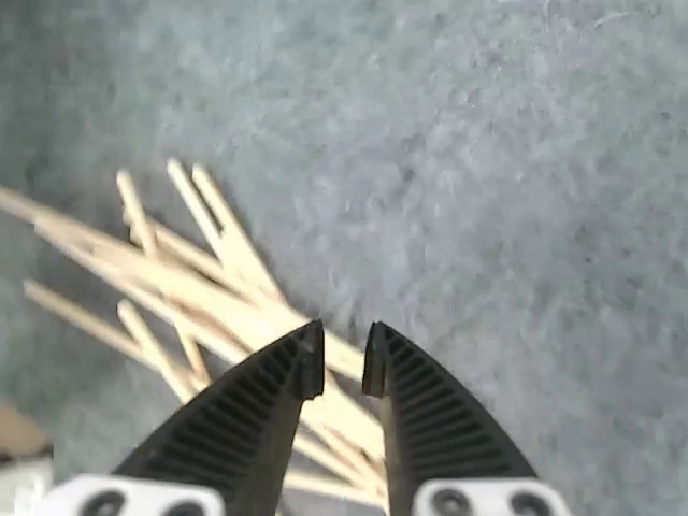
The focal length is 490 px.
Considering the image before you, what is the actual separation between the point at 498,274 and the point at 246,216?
0.415 ft

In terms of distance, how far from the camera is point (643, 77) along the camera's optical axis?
0.223 metres

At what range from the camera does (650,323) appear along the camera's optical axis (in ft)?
0.807

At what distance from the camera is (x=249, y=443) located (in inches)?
3.46

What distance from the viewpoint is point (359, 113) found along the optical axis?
22.7cm

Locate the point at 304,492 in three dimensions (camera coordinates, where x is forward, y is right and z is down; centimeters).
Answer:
(25.9, -1.8, 12.7)

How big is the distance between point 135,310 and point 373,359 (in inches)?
6.40

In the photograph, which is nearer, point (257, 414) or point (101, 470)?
point (257, 414)

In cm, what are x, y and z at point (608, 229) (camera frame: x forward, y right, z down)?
(23.7, 13.1, -1.1)

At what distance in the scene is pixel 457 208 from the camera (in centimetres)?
23.4

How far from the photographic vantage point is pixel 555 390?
253mm

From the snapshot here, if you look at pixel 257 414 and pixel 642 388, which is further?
pixel 642 388

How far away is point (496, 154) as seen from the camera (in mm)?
230

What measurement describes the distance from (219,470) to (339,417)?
0.161 m

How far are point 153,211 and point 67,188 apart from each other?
42 millimetres

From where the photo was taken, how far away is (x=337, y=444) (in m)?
0.239

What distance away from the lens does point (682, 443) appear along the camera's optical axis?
259mm

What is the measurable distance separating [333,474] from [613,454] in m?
0.148

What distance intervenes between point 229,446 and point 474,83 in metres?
0.196

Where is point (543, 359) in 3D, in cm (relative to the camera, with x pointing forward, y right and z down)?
(25.0, 10.4, 5.4)

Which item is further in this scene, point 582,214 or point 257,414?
point 582,214
